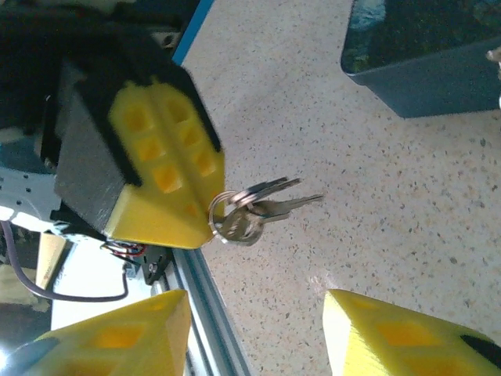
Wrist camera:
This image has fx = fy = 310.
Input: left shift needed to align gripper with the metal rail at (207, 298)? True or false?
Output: true
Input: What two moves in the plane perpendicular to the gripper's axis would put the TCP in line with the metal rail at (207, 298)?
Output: left 2.1 in, down 7.7 in
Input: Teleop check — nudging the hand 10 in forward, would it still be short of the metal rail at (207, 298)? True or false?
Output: false
